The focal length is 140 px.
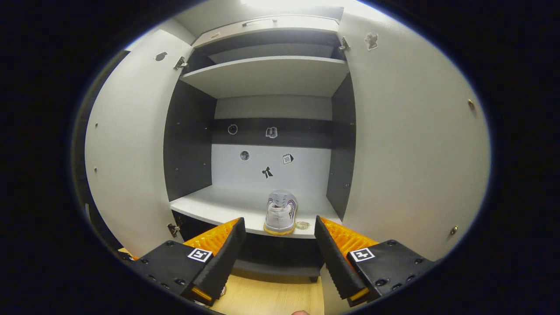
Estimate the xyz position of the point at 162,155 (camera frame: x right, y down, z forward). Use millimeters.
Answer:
(-328, -17, 283)

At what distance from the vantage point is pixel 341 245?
0.082m

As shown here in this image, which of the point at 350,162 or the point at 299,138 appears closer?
the point at 350,162

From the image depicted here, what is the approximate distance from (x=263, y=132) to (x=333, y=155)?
0.904 ft

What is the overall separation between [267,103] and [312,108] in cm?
17.5

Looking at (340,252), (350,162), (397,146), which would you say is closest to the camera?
(340,252)

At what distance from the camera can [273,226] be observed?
0.849 feet

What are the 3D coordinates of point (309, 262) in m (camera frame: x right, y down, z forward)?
(0.091, 0.370, 0.327)

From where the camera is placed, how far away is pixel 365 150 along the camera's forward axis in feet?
0.654

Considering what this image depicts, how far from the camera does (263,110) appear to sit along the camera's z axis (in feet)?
1.673

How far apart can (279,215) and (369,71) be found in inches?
13.57

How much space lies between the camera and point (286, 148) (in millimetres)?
517

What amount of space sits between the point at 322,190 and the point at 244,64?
1.812ft

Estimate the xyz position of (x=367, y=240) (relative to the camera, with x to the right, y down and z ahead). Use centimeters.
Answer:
(7.0, 7.4, 7.9)

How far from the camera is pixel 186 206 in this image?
12.71 inches

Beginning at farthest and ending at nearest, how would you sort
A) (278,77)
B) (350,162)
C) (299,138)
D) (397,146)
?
(299,138)
(278,77)
(350,162)
(397,146)

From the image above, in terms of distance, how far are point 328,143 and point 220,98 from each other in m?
0.503

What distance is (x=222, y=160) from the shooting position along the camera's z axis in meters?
0.548

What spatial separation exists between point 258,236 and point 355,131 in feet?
1.714

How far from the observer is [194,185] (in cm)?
44.1

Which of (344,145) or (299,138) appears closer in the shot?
(344,145)

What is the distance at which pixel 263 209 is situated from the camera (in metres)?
0.381

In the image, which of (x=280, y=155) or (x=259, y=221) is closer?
(x=259, y=221)
